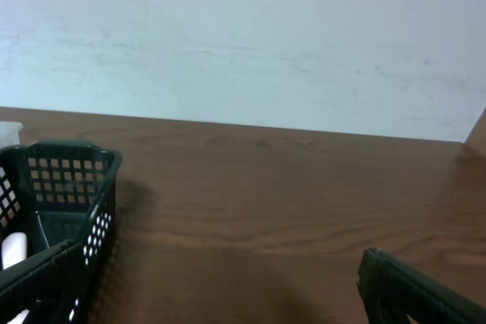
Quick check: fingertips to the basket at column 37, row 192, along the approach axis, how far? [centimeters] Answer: Approx. 21.2 centimeters.
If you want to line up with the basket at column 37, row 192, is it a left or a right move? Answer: Left.
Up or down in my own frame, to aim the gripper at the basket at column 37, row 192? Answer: Down.
